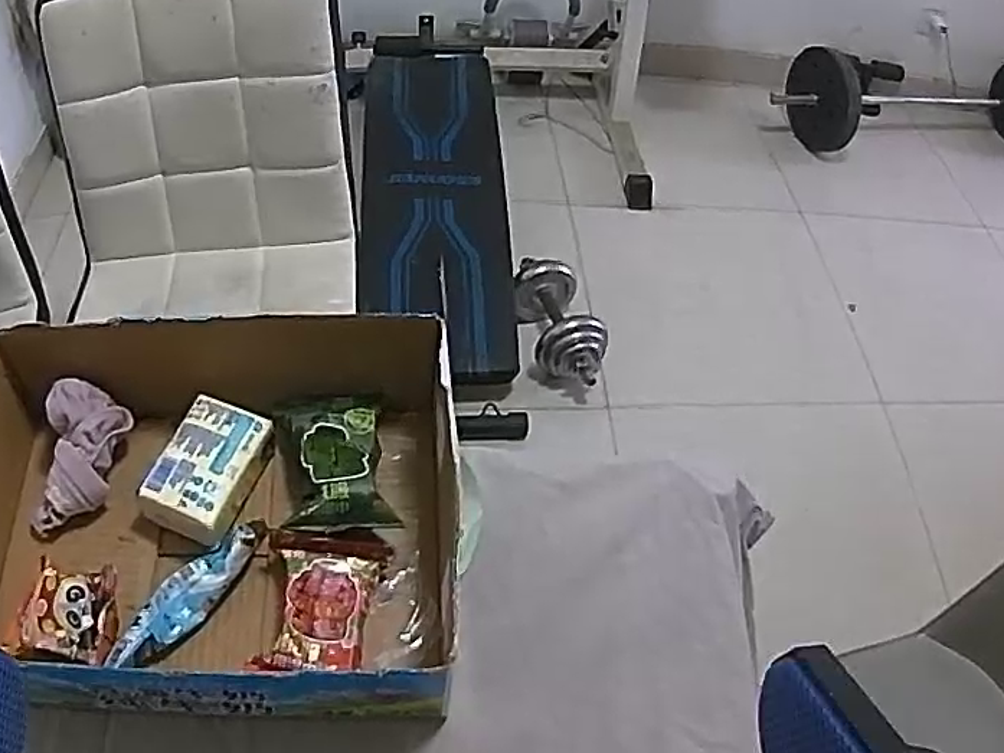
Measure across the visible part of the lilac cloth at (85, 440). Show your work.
Real size ≈ 9.6 cm
Edge pixels: (77, 517), (92, 385)
Apparent size = sqrt((92 - 77)^2 + (517 - 385)^2) = 133 px
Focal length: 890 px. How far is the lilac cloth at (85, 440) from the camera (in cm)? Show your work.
Depth = focal length * real size / apparent size = 890 * 9.6 / 133 = 64.2 cm
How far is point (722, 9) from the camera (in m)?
2.090
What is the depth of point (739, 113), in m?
2.199
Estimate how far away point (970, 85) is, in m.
2.169
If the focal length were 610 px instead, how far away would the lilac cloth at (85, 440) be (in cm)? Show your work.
Depth = focal length * real size / apparent size = 610 * 9.6 / 133 = 44.0 cm
